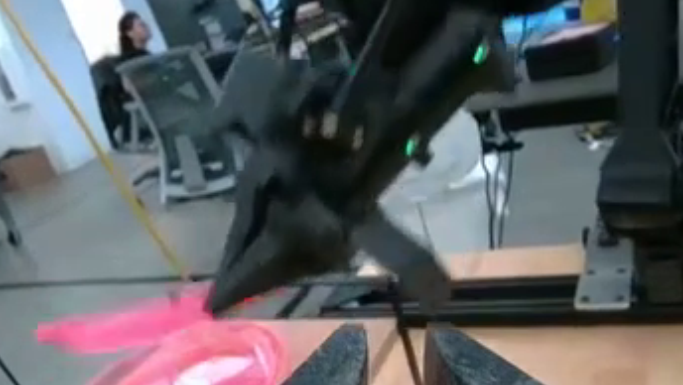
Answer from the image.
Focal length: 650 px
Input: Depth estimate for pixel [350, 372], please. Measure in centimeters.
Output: 8 centimeters
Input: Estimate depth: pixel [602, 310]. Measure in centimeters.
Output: 61 centimeters
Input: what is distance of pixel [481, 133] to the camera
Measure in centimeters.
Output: 105 centimeters
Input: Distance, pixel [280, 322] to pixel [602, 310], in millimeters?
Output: 322 millimeters
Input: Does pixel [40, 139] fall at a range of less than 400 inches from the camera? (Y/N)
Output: Y
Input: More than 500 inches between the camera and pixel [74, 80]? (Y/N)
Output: N
